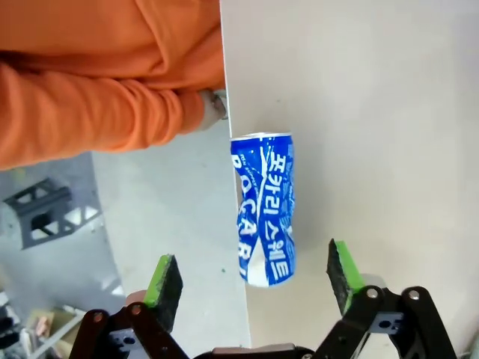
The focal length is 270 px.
the crushed blue white-printed can at (263, 219) grasp width = 2 inches
viewer distance to the crushed blue white-printed can at (263, 219) = 8 inches
